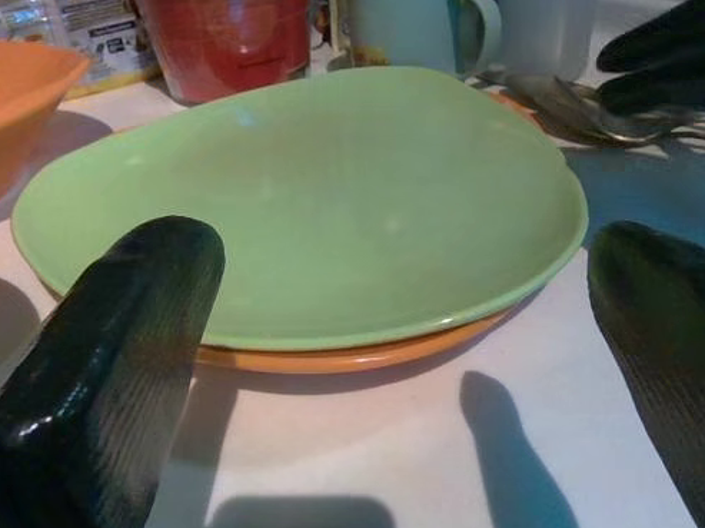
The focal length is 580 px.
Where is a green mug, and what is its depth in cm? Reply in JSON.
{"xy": [418, 12], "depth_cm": 33.6}
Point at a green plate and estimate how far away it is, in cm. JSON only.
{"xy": [311, 172], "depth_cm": 26.2}
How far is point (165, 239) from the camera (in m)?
0.086
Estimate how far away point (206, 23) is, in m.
0.355
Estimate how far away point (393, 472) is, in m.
0.141
